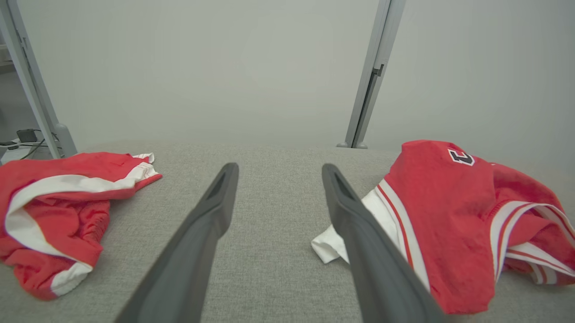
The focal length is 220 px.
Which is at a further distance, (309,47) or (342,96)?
(342,96)

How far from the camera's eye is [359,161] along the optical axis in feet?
1.327

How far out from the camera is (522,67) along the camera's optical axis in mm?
635

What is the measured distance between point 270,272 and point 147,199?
0.182 metres

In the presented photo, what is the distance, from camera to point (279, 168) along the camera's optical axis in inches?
14.14

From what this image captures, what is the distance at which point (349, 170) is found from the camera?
36.8 centimetres

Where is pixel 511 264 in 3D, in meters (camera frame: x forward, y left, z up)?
(0.213, -0.232, -0.113)

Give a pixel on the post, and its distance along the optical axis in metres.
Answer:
(373, 76), 0.673 metres

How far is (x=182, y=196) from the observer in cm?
28.1

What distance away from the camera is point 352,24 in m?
0.590

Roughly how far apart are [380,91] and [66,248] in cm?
74.9

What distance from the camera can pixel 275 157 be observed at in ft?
1.287

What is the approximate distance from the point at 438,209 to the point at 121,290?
29.8 centimetres

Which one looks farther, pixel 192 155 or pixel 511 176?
pixel 192 155

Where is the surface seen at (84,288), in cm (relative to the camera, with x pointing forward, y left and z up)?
(17.5, 17.1, -11.3)

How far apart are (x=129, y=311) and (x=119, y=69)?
807 mm

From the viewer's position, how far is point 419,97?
0.690 meters

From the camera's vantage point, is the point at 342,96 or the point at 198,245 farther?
the point at 342,96
